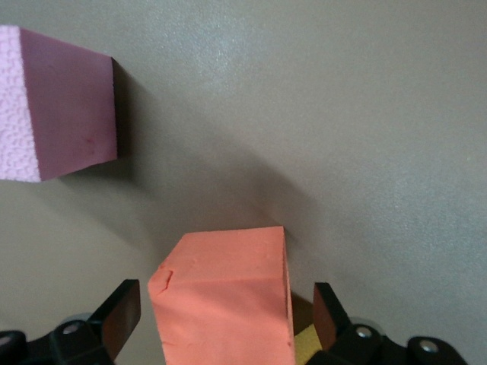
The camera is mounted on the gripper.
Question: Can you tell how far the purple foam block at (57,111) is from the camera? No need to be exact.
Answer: 0.13 meters

